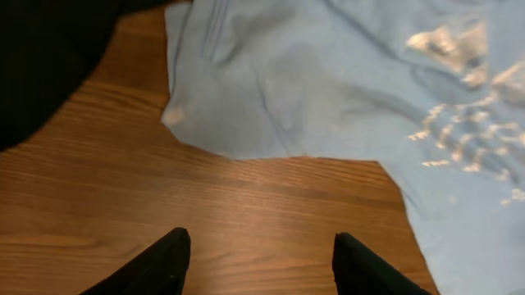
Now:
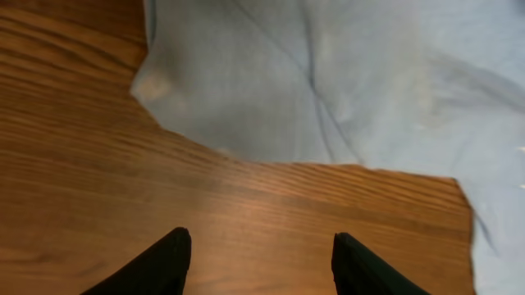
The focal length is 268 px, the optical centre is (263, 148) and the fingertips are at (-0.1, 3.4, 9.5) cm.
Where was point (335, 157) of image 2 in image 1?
[289, 152]
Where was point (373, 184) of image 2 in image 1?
[322, 171]
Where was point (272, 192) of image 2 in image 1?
[253, 182]
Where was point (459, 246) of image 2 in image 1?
[399, 216]
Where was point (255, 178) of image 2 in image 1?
[240, 172]
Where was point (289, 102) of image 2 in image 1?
[254, 120]
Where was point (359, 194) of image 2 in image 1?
[314, 179]
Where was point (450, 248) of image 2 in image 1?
[393, 218]
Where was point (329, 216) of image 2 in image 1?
[296, 197]
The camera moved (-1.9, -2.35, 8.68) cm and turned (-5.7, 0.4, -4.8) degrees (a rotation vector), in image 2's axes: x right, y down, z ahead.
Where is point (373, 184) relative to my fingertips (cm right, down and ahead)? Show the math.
Match in image 1: (322, 171)
Lens distortion: small
Corrected for the turn = (322, 171) rotated by (5.7, -0.4, 4.8) degrees = (319, 149)
Disparity in x = 319 − 373 = -54 px
Pixels from centre = 319 − 263 = 56 px
Depth = (focal length × move right − pixels from centre × move ahead) ÷ disparity = (268 × (-1.9) − 56 × 8.68) ÷ (-54) = (-509.2 − 486.08) ÷ (-54) = -995.28 ÷ (-54) = 18.4 cm
Right of the camera = (x − centre x) × depth ÷ focal length = (373 − 263) × 18.4 ÷ 268 = 7.6 cm
Down from the camera = (y − centre y) × depth ÷ focal length = (184 − 148) × 18.4 ÷ 268 = 2.5 cm
From the fingertips = (right, down, depth) − fingertips = (7.6, 2.5, 18.4) − (-0.1, 3.4, 9.5) = (7.7, -0.9, 8.9) cm
Is that point where the fingertips would close? no
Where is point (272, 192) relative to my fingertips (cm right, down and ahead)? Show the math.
Match in image 1: (253, 182)
Lens distortion: small
Corrected for the turn = (253, 182) rotated by (5.7, -0.4, 4.8) degrees = (250, 154)
Disparity in y = 154 − 192 = -38 px
Pixels from centre = 154 − 148 = 6 px
Depth = (focal length × move down − pixels from centre × move ahead) ÷ disparity = (268 × (-2.35) − 6 × 8.68) ÷ (-38) = (-629.8 − 52.08) ÷ (-38) = -681.88 ÷ (-38) = 17.9 cm
Right of the camera = (x − centre x) × depth ÷ focal length = (272 − 263) × 17.9 ÷ 268 = 0.6 cm
Down from the camera = (y − centre y) × depth ÷ focal length = (192 − 148) × 17.9 ÷ 268 = 2.9 cm
From the fingertips = (right, down, depth) − fingertips = (0.6, 2.9, 17.9) − (-0.1, 3.4, 9.5) = (0.7, -0.5, 8.4) cm
Is that point where the fingertips would close? no
